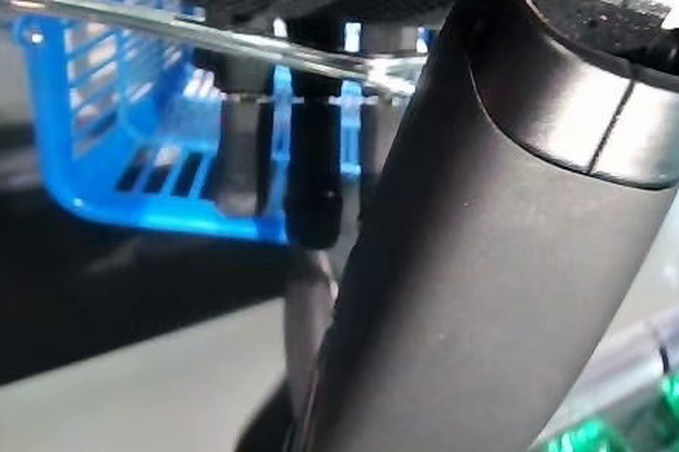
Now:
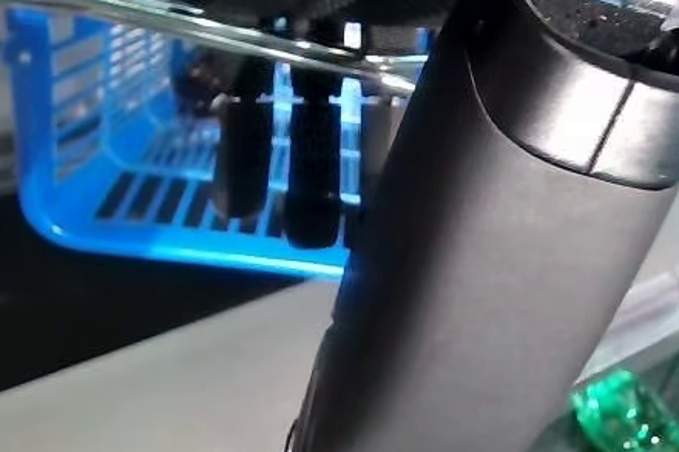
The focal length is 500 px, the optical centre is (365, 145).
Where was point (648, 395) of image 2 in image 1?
[619, 445]
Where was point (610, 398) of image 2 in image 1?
[583, 446]
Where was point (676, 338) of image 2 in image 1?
[646, 388]
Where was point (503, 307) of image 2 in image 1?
moved
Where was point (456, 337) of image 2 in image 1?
moved
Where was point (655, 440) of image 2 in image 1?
out of view
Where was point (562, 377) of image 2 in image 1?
on the gripper
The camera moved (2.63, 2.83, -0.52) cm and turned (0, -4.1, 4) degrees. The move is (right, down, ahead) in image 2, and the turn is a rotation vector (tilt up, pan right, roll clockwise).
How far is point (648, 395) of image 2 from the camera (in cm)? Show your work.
In image 1: (619, 445)
Lens distortion: small
Without the rotation = (619, 445) rotated by (0, 4.1, -4) degrees = (687, 437)
Disparity in y = 437 - 395 = 42 px
Pixels from centre = 437 - 145 = 292 px
Depth = (focal length * move down - pixels from centre * move ahead) / disparity = (500 * 2.83 - 292 * (-0.52)) / 42 = (1415 - (-151.84)) / 42 = 1566.84 / 42 = 37.3 cm
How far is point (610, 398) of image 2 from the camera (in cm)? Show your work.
In image 1: (583, 446)
Lens distortion: small
Without the rotation = (583, 446) rotated by (0, 4.1, -4) degrees = (649, 439)
Disparity in y = 439 - 398 = 41 px
Pixels from centre = 439 - 145 = 294 px
Depth = (focal length * move down - pixels from centre * move ahead) / disparity = (500 * 2.83 - 294 * (-0.52)) / 41 = (1415 - (-152.88)) / 41 = 1567.88 / 41 = 38.2 cm
